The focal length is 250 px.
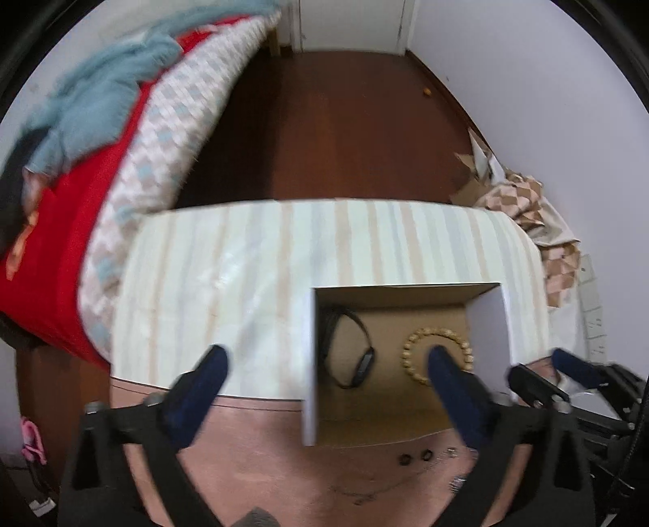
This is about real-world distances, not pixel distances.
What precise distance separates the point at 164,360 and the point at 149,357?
2.4 cm

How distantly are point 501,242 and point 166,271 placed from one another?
43.3cm

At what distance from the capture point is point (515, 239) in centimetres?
27.3

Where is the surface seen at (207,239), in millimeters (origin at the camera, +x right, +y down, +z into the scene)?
(-144, -43, 274)

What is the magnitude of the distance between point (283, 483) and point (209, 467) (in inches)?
3.22

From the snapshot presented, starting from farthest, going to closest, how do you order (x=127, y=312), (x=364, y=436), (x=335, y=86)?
1. (x=335, y=86)
2. (x=127, y=312)
3. (x=364, y=436)

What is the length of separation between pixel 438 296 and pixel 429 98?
1.51 m

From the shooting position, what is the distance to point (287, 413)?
0.21 meters

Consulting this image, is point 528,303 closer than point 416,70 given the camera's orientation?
Yes

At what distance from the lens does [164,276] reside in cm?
25.7

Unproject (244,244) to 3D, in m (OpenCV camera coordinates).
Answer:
(-0.094, -0.035, 0.271)

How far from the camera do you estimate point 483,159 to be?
616 millimetres

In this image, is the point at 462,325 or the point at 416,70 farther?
the point at 416,70

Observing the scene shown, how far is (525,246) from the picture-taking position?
0.27 meters

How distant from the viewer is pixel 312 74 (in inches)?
46.75

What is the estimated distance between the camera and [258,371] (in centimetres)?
22.5

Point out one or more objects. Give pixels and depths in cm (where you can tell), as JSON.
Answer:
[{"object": "pink cloth", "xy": [284, 466], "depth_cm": 19.1}, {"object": "tan bead bracelet", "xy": [436, 344]}, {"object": "striped cloth", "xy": [243, 263], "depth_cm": 26.3}, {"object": "black wristband", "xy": [356, 356]}, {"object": "open cardboard box", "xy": [309, 356], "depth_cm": 16.6}, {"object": "bed", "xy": [101, 142]}]

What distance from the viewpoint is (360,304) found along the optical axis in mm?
229
